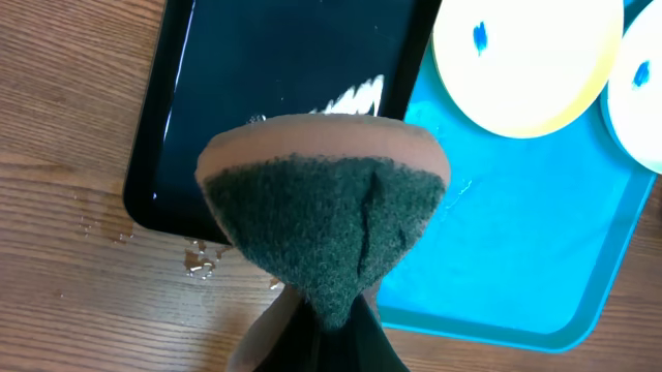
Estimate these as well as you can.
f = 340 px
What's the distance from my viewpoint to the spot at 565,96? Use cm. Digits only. 32.4
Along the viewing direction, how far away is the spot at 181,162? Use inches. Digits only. 10.9
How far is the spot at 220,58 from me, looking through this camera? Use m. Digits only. 0.267
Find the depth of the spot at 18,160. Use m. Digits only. 0.256
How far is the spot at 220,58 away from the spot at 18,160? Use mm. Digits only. 174
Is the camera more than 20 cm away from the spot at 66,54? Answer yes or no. Yes.
